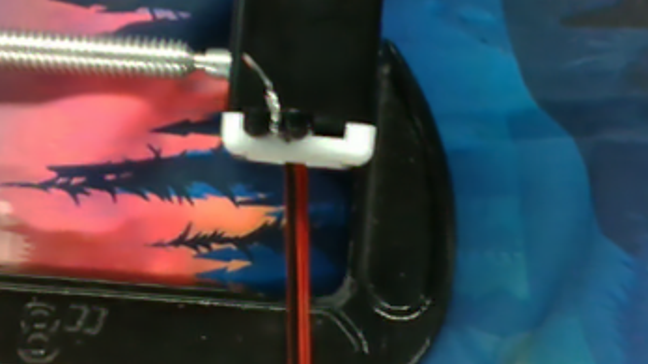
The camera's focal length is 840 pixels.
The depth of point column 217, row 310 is 32 cm.
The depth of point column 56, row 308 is 31 cm.
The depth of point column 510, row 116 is 33 cm.
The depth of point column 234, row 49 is 25 cm.
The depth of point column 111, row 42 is 31 cm.
